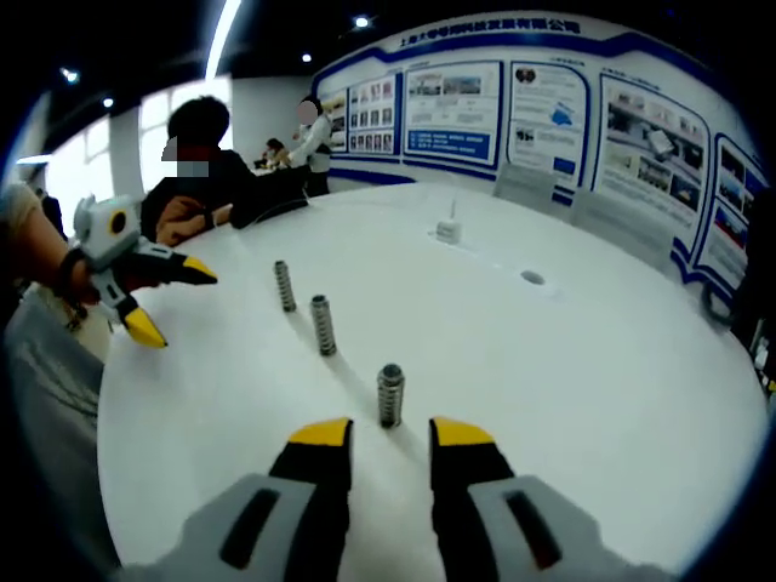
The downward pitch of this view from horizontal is 33 degrees.
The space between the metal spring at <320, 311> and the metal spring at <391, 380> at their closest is 0.08 meters.
